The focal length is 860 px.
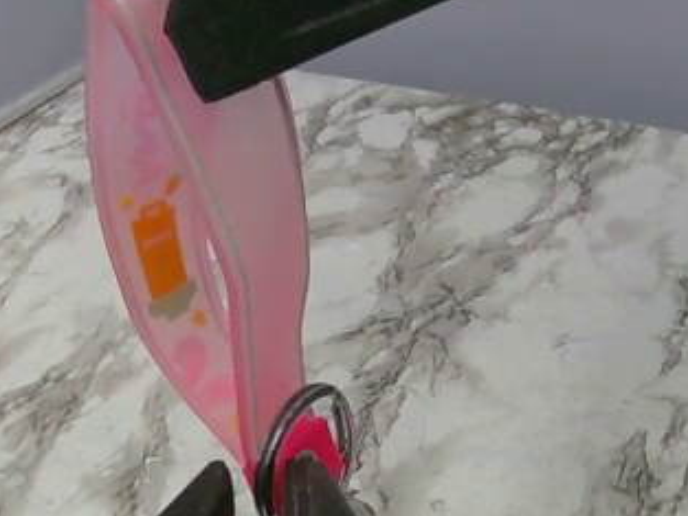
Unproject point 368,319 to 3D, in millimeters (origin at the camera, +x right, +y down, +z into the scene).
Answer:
(12, 33, 453)

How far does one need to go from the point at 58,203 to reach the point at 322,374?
25.0cm

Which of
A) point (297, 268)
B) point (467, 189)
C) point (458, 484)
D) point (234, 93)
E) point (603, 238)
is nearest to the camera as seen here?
point (234, 93)

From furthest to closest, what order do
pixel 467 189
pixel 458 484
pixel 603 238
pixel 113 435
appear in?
pixel 467 189, pixel 603 238, pixel 113 435, pixel 458 484

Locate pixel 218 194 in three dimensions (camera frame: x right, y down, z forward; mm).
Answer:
(-18, -9, 124)

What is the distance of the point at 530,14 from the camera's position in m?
0.661

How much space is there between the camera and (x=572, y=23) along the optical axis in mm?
650

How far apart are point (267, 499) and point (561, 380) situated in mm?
289

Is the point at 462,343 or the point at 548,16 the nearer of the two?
the point at 462,343

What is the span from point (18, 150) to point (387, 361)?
0.358 m

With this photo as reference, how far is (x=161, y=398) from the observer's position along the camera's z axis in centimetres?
40.7

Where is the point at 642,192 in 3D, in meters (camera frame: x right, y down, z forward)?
(0.183, -0.039, 0.548)

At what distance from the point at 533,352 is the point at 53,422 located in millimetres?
234

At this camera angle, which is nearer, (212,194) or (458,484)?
(212,194)

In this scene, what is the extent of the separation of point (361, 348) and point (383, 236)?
102 millimetres

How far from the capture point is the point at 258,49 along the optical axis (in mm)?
114

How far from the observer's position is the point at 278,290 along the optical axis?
13.6 cm

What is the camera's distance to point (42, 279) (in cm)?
49.4

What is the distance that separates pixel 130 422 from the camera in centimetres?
39.5

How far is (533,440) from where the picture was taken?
1.240ft

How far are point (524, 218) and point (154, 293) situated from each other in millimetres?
409

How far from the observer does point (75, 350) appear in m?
0.440

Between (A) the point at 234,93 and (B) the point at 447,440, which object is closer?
(A) the point at 234,93
